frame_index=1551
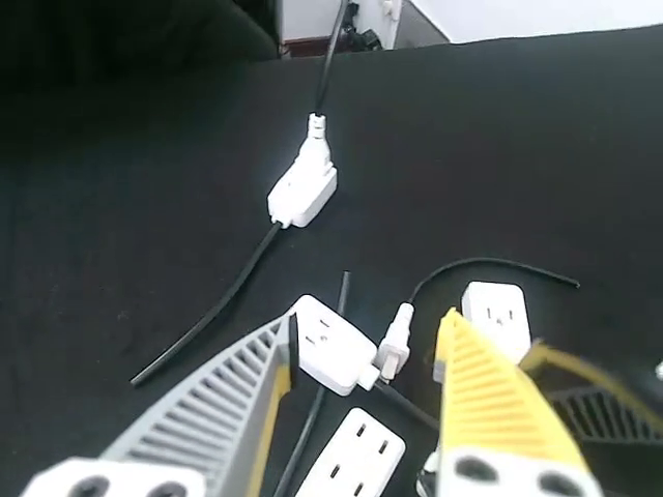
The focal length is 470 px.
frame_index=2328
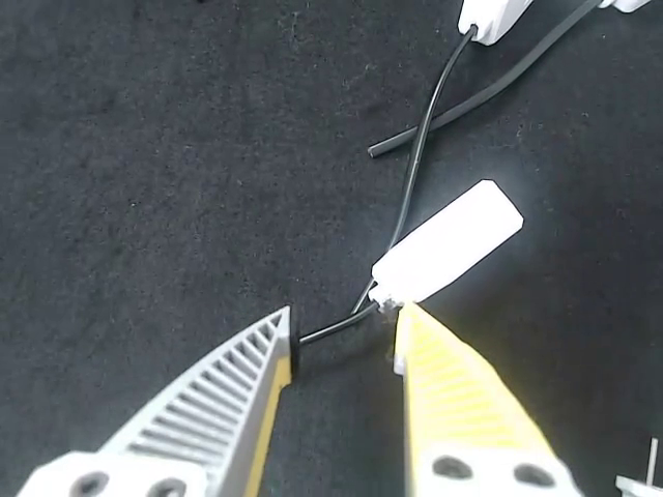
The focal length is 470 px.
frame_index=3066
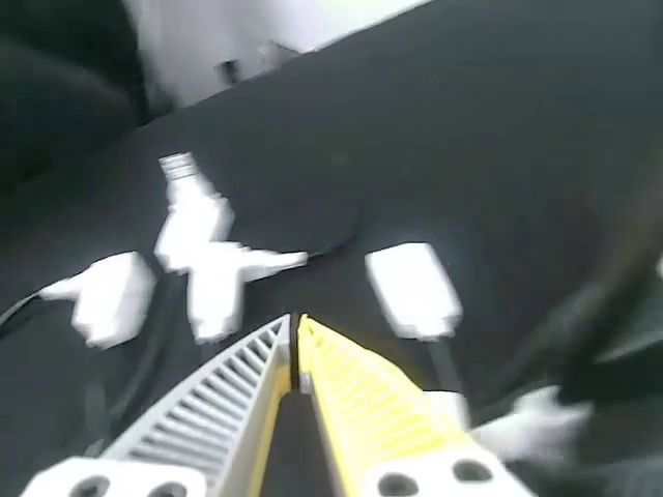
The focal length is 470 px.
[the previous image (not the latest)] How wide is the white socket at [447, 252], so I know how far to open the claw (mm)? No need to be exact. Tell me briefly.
For the white socket at [447, 252], the width is 21 mm.

